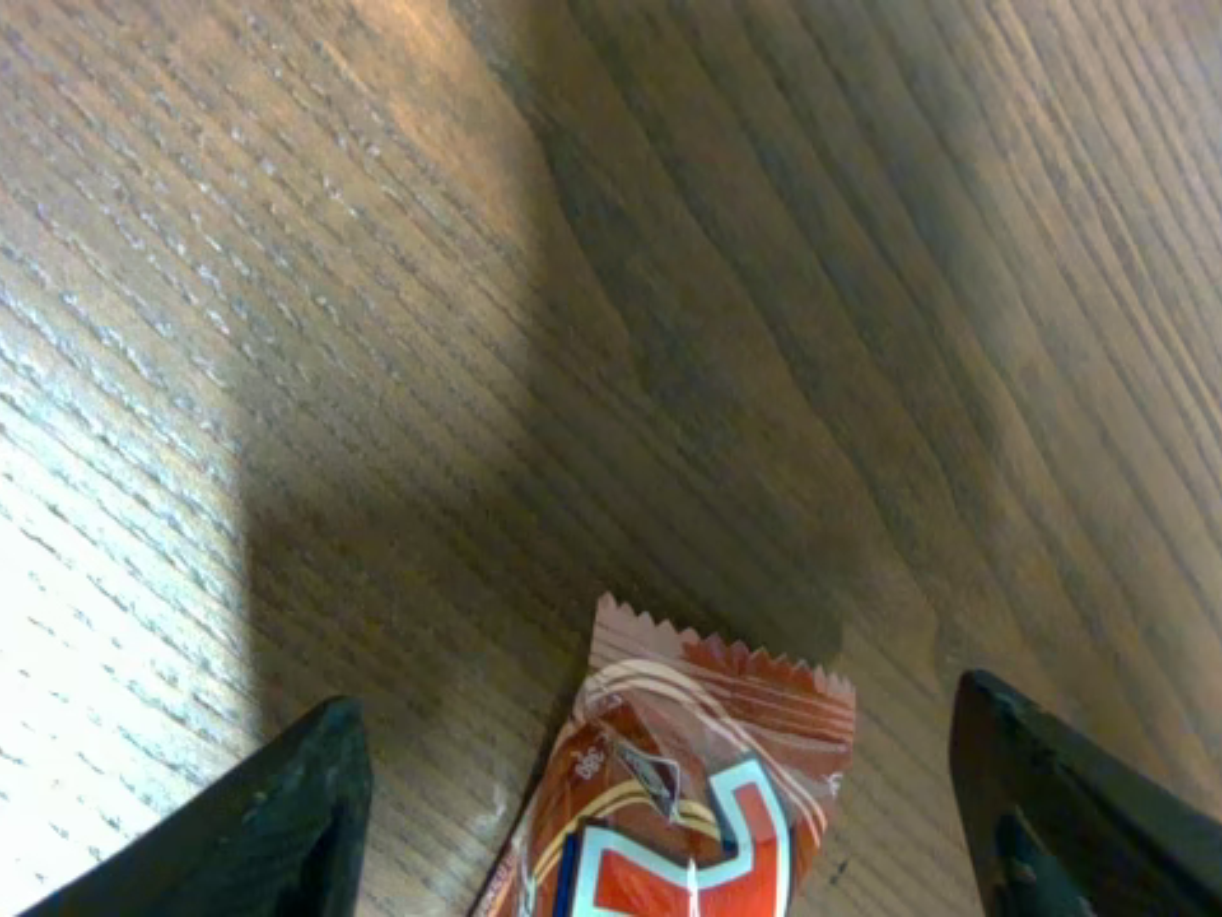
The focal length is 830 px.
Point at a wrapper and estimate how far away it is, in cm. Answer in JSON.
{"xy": [675, 818], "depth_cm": 10.5}
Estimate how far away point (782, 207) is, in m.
0.13
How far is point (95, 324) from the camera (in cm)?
9.7
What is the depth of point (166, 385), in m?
0.10
